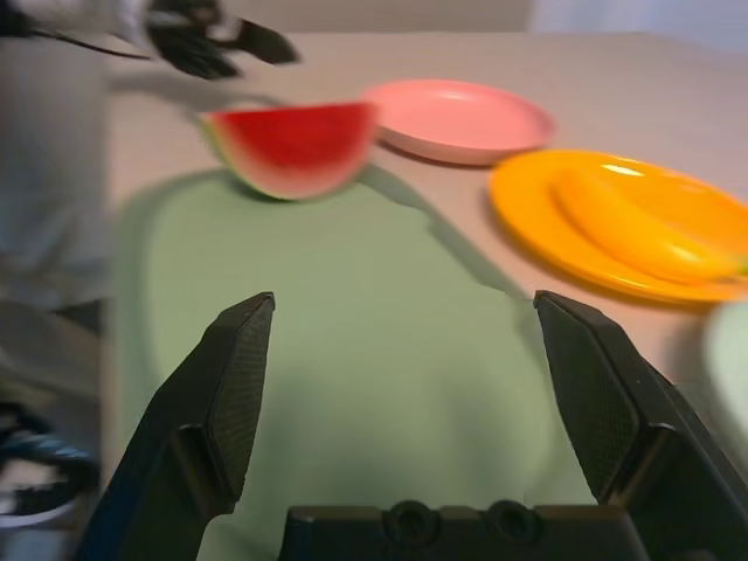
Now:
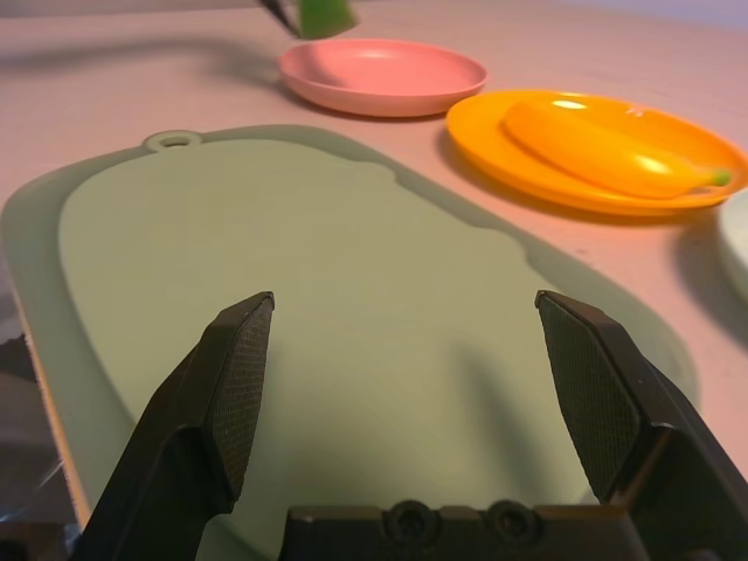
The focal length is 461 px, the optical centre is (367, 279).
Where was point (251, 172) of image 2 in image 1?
[303, 203]
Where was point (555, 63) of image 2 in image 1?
[637, 120]
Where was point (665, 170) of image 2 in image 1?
[690, 258]
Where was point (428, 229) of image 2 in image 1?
[441, 280]
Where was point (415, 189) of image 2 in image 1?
[443, 240]
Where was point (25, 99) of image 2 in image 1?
[144, 113]
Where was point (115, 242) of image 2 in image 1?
[178, 252]
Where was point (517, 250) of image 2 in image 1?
[517, 314]
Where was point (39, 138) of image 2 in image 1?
[146, 149]
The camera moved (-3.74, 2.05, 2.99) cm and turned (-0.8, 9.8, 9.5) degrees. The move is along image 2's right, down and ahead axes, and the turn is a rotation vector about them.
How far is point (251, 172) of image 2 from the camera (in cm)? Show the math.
In image 1: (303, 203)
Lens distortion: small
Without the rotation = (303, 203) rotated by (0.8, -9.8, -9.5) degrees = (207, 212)
Shift in x = 207 - 251 = -44 px
Pixels from centre = 207 - 367 = -160 px
Depth = (focal length · move right - pixels from centre · move ahead) / shift = (461 · (-3.74) - (-160) · 2.99) / (-44) = (-1724.14 - (-478.4)) / (-44) = -1245.74 / (-44) = 28.3 cm
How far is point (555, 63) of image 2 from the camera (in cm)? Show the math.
In image 1: (637, 120)
Lens distortion: small
Without the rotation = (637, 120) rotated by (0.8, -9.8, -9.5) degrees = (514, 92)
Shift in x = 514 - 555 = -41 px
Pixels from centre = 514 - 367 = 147 px
Depth = (focal length · move right - pixels from centre · move ahead) / shift = (461 · (-3.74) - 147 · 2.99) / (-41) = (-1724.14 - 439.53) / (-41) = -2163.67 / (-41) = 52.8 cm
